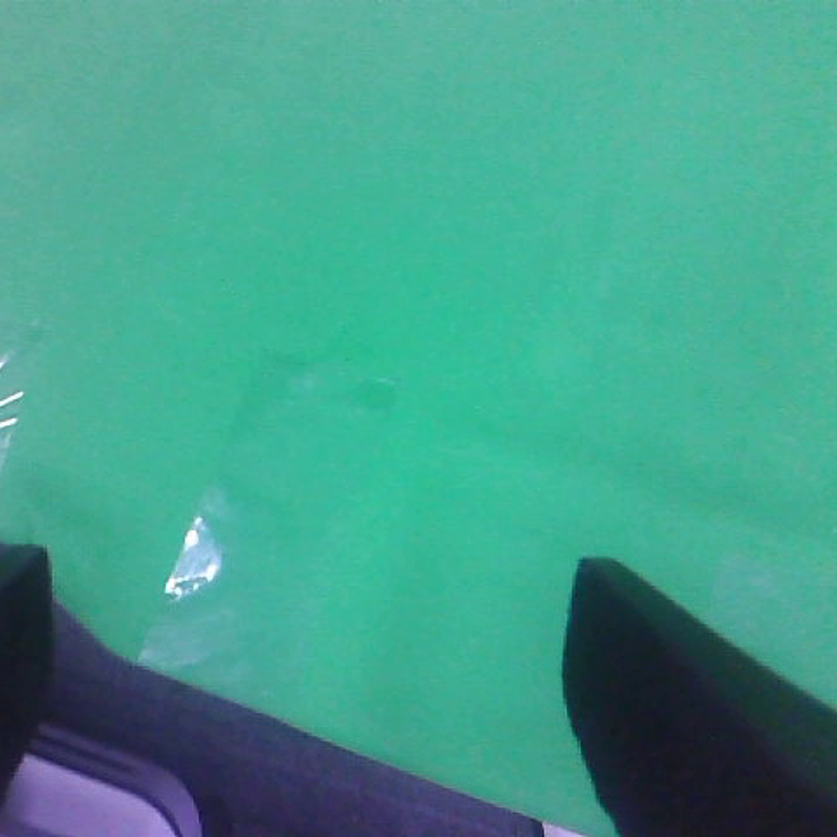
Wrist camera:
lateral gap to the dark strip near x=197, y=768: 42 millimetres left
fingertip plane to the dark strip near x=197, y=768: 154 millimetres
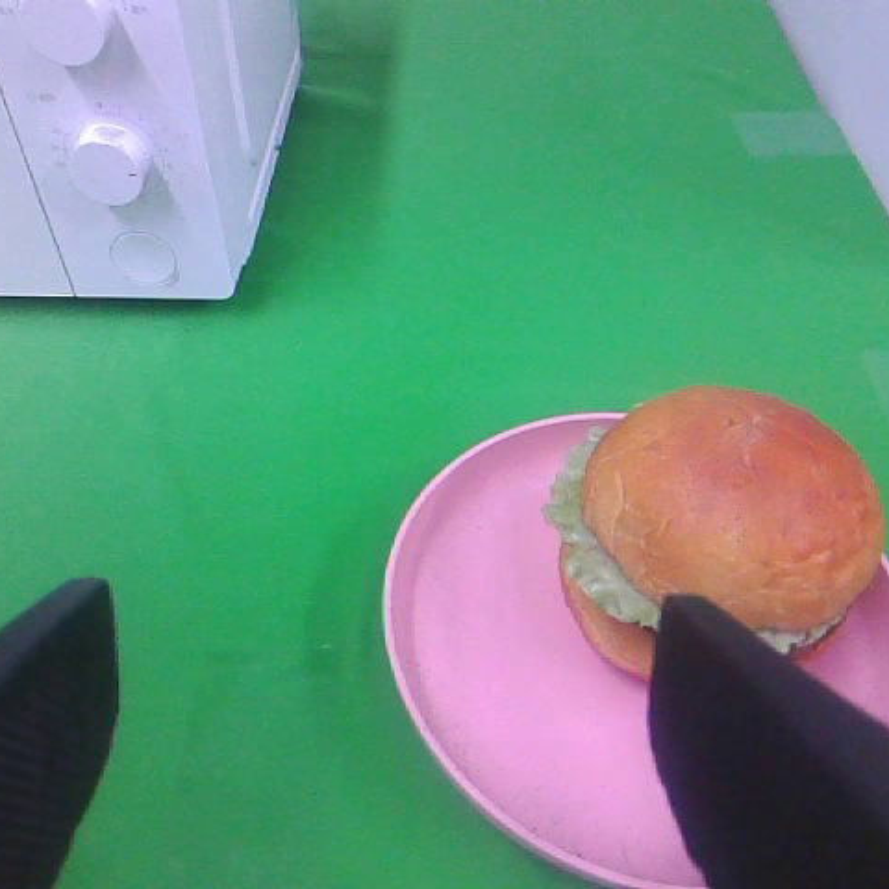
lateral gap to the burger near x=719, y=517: 119 millimetres right
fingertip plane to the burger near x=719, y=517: 188 millimetres
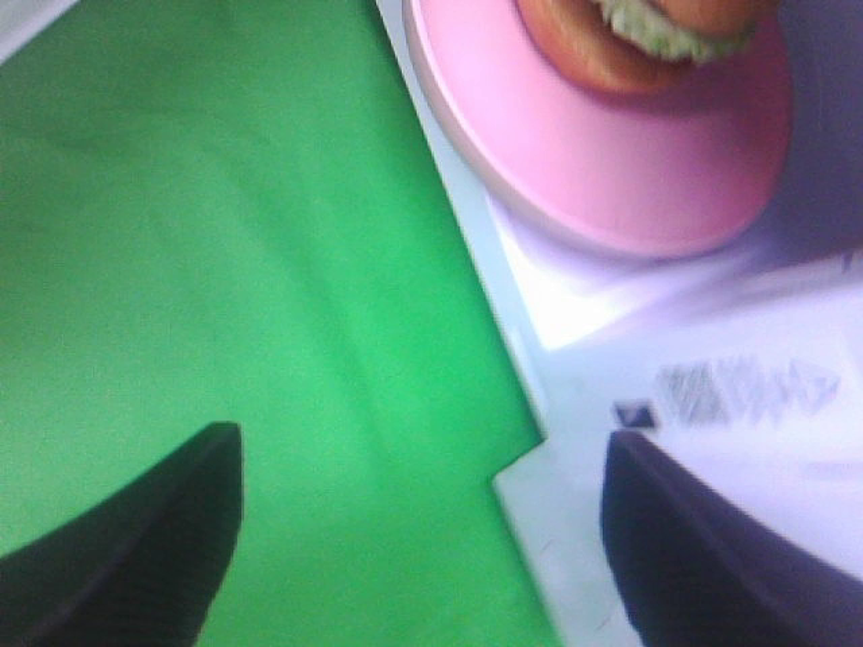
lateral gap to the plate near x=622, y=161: 90 millimetres right
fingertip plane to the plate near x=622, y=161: 203 millimetres
